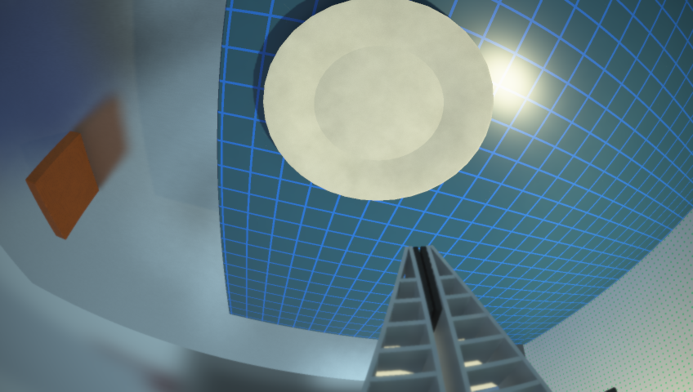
To get my fingers lined up with point (x=452, y=93), which way and how far do I move sideways? 94 mm right
What's the range from the camera to the plate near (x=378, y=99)? 349 mm
Say whether the arm needs to shift left or right to align with point (x=424, y=186). right
With a tolerance of 30 mm, is the gripper pointed at the plate? yes
how much to nudge the hand left or right for point (x=310, y=243) 93 mm left
